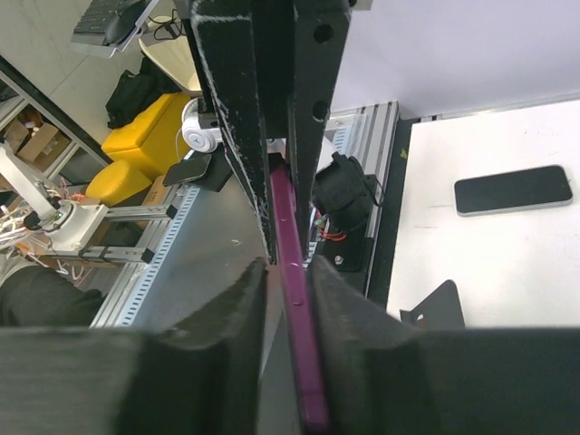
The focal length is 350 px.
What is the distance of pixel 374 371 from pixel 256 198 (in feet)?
0.432

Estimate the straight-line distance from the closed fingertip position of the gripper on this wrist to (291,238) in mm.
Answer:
15

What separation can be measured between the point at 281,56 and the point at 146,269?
2.448 ft

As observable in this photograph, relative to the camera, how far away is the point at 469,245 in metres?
0.508

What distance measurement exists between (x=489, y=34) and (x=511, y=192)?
0.957 feet

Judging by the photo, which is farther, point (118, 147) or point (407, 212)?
point (118, 147)

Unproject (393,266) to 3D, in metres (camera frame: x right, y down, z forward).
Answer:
(0.158, 0.069, 0.542)

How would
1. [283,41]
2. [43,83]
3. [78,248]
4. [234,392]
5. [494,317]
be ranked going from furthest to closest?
[43,83], [78,248], [494,317], [283,41], [234,392]

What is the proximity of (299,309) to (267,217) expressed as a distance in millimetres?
69

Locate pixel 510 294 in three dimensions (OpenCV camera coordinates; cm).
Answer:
(28.0, 9.3, 44.6)

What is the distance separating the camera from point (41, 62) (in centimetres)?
207.0

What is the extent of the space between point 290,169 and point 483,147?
54.7 cm

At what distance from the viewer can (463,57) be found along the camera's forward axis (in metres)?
0.647

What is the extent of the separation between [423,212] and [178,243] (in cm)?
52.6

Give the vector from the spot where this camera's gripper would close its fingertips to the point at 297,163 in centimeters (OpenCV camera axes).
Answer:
(0.4, -4.5, 1.5)

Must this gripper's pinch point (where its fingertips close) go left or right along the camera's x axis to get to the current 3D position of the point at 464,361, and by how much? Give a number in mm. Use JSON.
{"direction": "right", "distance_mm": 17}

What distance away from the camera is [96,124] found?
2366mm

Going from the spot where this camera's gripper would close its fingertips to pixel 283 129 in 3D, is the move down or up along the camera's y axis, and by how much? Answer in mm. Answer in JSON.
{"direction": "up", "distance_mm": 61}

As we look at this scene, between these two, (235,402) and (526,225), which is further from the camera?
(526,225)

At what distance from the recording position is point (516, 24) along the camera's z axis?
22.85 inches

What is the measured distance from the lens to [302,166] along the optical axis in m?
0.166

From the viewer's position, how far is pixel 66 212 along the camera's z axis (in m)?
0.927

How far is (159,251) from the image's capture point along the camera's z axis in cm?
81.2

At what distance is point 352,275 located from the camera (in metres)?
0.557

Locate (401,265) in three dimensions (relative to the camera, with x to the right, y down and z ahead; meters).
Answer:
(0.169, 0.065, 0.537)

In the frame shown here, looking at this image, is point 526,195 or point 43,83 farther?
point 43,83

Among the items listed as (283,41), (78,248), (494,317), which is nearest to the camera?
(283,41)
